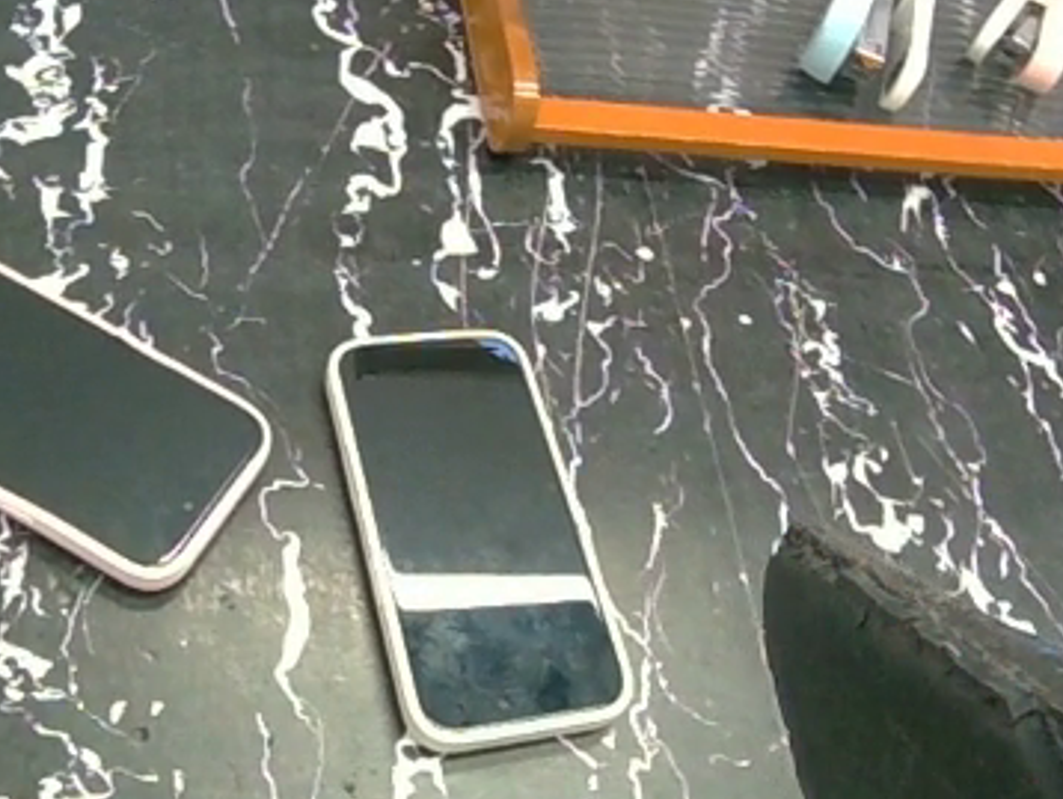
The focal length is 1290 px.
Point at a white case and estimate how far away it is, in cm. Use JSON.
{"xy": [443, 738], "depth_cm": 38.8}
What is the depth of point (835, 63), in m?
0.571
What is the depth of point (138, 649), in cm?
39.6
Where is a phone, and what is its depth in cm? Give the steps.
Position in the image: (488, 589)
Edge pixels: (366, 559), (580, 511)
Size in the image = √((580 − 366)² + (559 − 511)²) = 219 px
Actual size ≈ 7.7 cm
Distance from the camera = focal length × actual size / size in the image = 1290 × 7.7 / 219 = 45.4 cm
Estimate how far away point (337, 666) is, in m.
0.405
